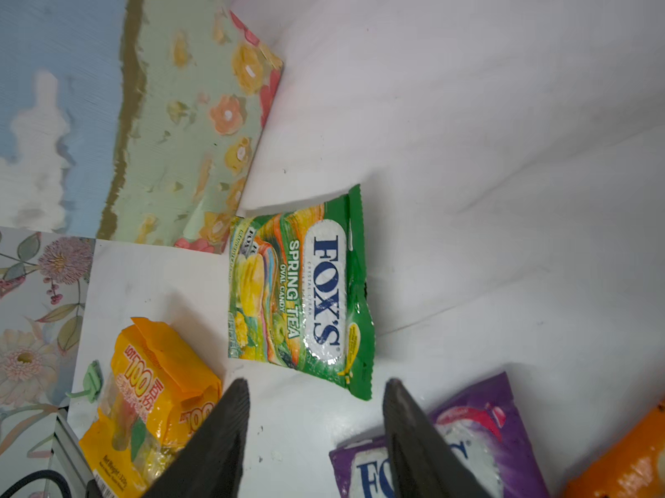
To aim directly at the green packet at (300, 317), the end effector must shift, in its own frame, down.
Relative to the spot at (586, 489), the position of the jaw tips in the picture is higher.
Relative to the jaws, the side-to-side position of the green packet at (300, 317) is 0.008 m left.
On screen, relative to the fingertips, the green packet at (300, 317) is higher.
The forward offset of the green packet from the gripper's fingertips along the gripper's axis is 0.102 m.
